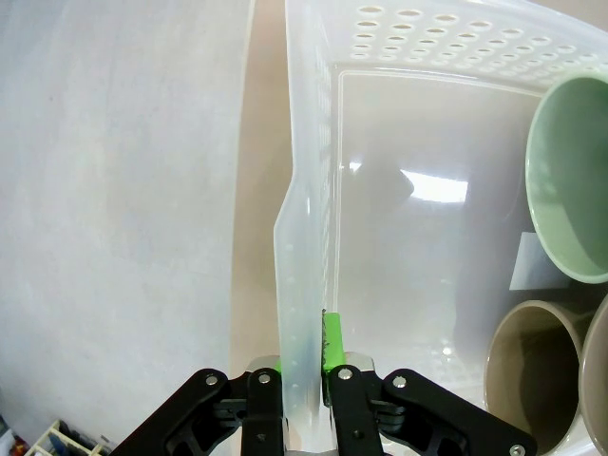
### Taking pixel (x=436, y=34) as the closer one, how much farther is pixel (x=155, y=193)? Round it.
101 centimeters

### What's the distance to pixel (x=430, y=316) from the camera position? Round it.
20 centimeters

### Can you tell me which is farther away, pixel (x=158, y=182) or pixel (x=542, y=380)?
Pixel (x=158, y=182)

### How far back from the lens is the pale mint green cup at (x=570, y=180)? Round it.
15 centimeters

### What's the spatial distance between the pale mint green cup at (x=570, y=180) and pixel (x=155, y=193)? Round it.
120 centimeters

